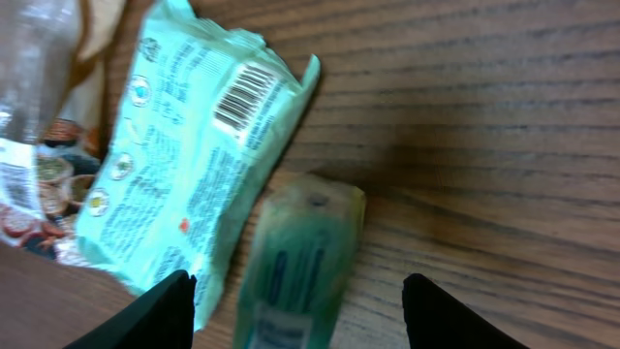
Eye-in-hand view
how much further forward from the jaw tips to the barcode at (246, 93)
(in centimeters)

4.1cm

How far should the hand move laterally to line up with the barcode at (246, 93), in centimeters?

left: 2.2cm

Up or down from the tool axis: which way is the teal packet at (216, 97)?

up

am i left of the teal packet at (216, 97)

no

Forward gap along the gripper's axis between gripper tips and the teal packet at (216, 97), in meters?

0.042m

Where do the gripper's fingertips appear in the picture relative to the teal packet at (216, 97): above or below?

below

